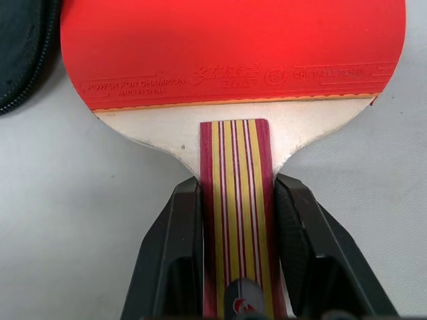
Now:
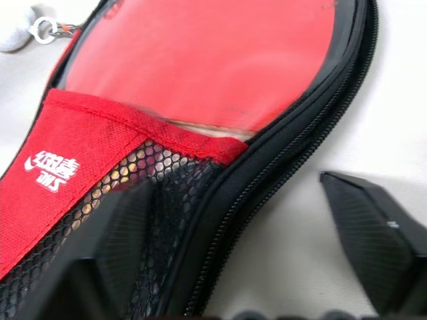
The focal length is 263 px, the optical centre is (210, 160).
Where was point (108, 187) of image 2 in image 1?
out of view
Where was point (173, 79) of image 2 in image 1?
out of view
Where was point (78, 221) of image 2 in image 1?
out of view
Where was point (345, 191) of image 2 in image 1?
on the gripper
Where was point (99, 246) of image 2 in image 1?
on the gripper
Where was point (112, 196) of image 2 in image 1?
on the gripper
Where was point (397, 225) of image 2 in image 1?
on the gripper
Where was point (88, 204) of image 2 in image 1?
out of view
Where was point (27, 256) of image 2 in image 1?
out of view
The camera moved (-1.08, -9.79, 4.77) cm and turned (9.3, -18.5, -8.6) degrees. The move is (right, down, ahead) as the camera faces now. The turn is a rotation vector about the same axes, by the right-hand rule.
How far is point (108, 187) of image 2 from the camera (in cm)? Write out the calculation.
Match in image 1: out of view, so can't triangulate
Depth: about 10.4 cm
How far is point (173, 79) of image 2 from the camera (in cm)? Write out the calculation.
Match in image 1: out of view, so can't triangulate
Depth: about 12.1 cm
